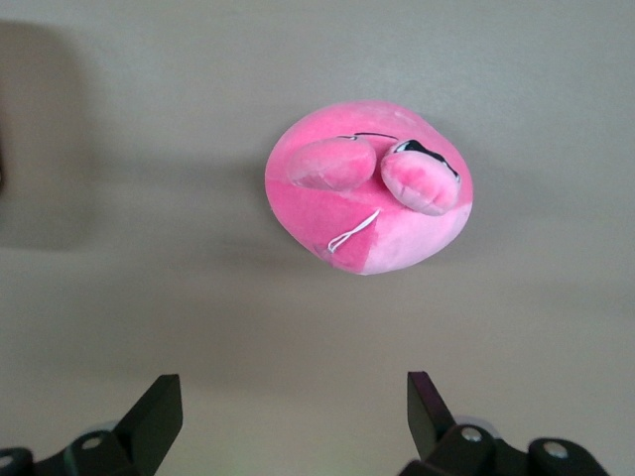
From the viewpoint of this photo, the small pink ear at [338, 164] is 23 cm away.
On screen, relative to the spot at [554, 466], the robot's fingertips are higher.
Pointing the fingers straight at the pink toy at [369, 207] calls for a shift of 5 cm right and 7 cm up.
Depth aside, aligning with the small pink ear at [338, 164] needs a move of 2 cm right and 10 cm up.
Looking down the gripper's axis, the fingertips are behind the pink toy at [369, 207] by 12 cm.
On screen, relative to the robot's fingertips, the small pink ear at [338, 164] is higher.
